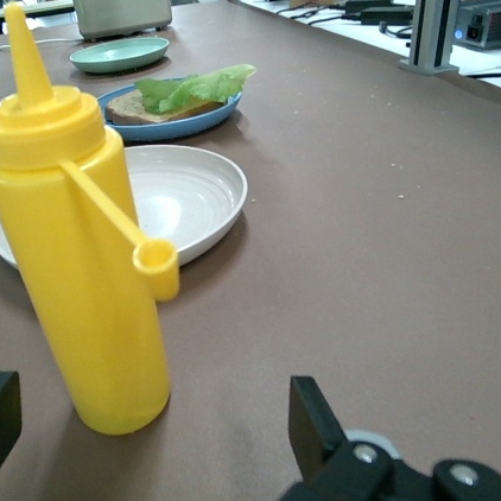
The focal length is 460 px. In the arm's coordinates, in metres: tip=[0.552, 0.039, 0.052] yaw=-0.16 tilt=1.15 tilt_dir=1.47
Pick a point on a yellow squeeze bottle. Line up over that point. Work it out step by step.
Yellow squeeze bottle: at (95, 274)
Where the gripper would land: (159, 385)
Offset right in the picture ≈ -0.015 m
Offset up in the picture ≈ 0.014 m
Picture right, in the arm's axes = (cos(yaw), sin(yaw)) = (cos(-0.16), sin(-0.16)) = (0.987, -0.159)
Picture up, in the arm's axes = (-sin(yaw), cos(yaw)) = (0.159, 0.987)
Move = offset right × picture right + offset up × picture up = -0.015 × (0.987, -0.159) + 0.014 × (0.159, 0.987) = (-0.013, 0.016) m
Goal = tip + move = (0.552, 0.039) + (-0.013, 0.016) = (0.539, 0.055) m
Length of the move = √((-0.013)² + 0.016²) = 0.021 m
Already lined up (within 0.02 m)? 0.021 ≥ 0.02, so no
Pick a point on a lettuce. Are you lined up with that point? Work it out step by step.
Lettuce: at (164, 96)
Where the gripper would land: (159, 385)
Offset right in the picture ≈ -0.015 m
Offset up in the picture ≈ 0.424 m
Picture right, in the arm's axes = (cos(yaw), sin(yaw)) = (cos(-0.16), sin(-0.16)) = (0.987, -0.159)
Picture up, in the arm's axes = (-sin(yaw), cos(yaw)) = (0.159, 0.987)
Move = offset right × picture right + offset up × picture up = -0.015 × (0.987, -0.159) + 0.424 × (0.159, 0.987) = (0.053, 0.421) m
Goal = tip + move = (0.552, 0.039) + (0.053, 0.421) = (0.605, 0.460) m
Length of the move = √(0.053² + 0.421²) = 0.424 m
Lined up (within 0.02 m)? 0.424 ≥ 0.02, so no
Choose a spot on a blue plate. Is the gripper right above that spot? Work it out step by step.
Blue plate: at (169, 129)
Where the gripper would land: (159, 385)
Offset right in the picture ≈ -0.011 m (as if seen from straight overhead; perspective puts the point's pixel right of the landing spot)
Offset up in the picture ≈ 0.366 m
Picture right, in the arm's axes = (cos(yaw), sin(yaw)) = (cos(-0.16), sin(-0.16)) = (0.987, -0.159)
Picture up, in the arm's axes = (-sin(yaw), cos(yaw)) = (0.159, 0.987)
Move = offset right × picture right + offset up × picture up = -0.011 × (0.987, -0.159) + 0.366 × (0.159, 0.987) = (0.047, 0.363) m
Goal = tip + move = (0.552, 0.039) + (0.047, 0.363) = (0.599, 0.402) m
Length of the move = √(0.047² + 0.363²) = 0.366 m
Lined up (within 0.02 m)? 0.366 ≥ 0.02, so no
